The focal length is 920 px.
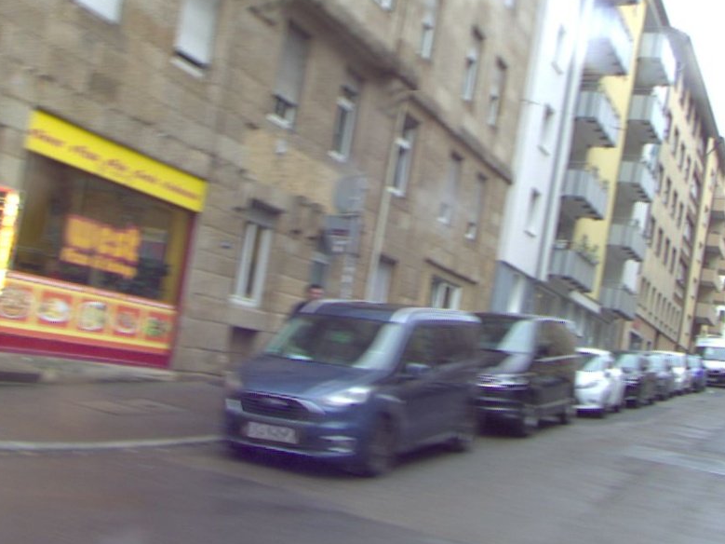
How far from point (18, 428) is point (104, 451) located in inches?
36.1

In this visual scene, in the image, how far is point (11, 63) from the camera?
1081 centimetres

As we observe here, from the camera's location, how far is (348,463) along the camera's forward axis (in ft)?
30.0

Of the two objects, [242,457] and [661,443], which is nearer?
[242,457]

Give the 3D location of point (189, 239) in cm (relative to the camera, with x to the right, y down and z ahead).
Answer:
(-282, -49, 1471)

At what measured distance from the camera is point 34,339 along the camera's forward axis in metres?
11.8

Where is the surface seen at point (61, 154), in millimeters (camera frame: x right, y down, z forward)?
(-3969, -1491, 11871)

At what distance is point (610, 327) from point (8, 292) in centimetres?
3607

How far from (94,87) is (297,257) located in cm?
619

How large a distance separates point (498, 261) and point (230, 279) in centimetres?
1428

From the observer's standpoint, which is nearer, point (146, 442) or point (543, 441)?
point (146, 442)

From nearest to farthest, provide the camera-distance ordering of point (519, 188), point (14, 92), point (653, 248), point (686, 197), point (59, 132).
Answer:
1. point (14, 92)
2. point (59, 132)
3. point (519, 188)
4. point (653, 248)
5. point (686, 197)

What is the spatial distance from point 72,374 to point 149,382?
1.70 m

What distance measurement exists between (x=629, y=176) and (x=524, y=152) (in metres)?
13.5

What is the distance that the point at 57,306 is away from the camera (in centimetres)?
1222

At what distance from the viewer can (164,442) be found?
32.0 ft

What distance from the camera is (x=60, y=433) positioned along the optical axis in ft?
29.6

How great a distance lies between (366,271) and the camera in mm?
20154

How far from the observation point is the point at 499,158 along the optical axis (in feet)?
89.4

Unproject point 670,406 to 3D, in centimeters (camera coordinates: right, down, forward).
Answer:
(882, 375, 2733)

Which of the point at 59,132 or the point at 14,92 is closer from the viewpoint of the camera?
the point at 14,92

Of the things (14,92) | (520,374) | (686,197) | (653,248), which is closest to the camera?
(14,92)

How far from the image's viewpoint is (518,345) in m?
15.3
